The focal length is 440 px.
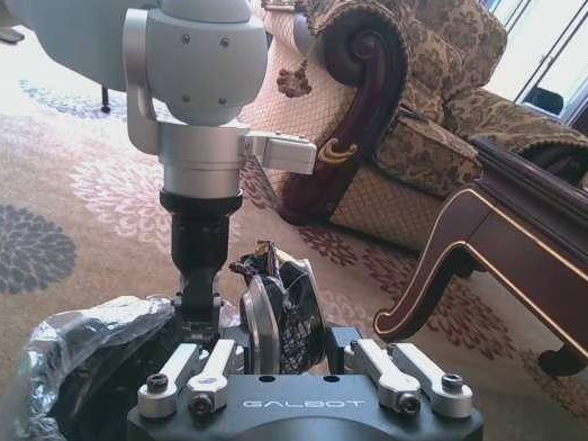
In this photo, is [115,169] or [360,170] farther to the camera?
[360,170]

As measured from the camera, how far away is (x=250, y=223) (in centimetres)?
128.8

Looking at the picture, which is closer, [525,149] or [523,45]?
[525,149]

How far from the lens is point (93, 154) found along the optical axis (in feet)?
3.854

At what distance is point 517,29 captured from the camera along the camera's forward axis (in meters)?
3.328

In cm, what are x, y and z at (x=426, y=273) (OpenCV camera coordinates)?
(30.2, 12.3, 102.3)

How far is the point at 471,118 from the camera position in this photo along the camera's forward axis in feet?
6.203

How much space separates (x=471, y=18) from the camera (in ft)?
6.355

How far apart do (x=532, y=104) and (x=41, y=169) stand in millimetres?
3087

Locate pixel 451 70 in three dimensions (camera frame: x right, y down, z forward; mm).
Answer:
(649, -622, 1882)

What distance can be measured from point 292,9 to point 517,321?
1.371 m

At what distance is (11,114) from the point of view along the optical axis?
45.29 inches

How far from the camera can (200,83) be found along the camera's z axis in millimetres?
303

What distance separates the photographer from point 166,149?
328mm

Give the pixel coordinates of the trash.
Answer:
[278, 307]

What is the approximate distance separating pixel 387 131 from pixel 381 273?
0.454 metres

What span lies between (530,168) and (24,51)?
175.7 cm

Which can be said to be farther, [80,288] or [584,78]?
[584,78]
